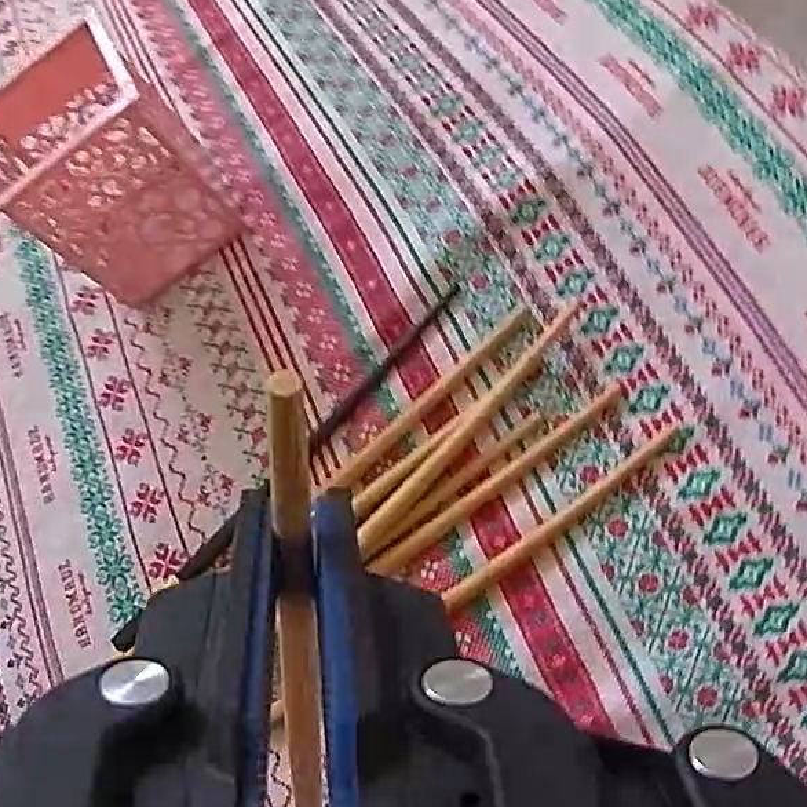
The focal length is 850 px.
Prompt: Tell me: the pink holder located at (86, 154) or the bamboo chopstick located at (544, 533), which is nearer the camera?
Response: the bamboo chopstick

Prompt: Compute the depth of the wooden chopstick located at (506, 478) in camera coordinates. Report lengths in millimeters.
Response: about 285 mm

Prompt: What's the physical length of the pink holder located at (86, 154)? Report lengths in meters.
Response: about 0.119 m

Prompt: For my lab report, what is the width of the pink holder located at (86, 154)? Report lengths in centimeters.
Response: about 7.5 cm

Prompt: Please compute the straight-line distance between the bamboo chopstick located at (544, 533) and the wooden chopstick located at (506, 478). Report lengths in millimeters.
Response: about 25 mm

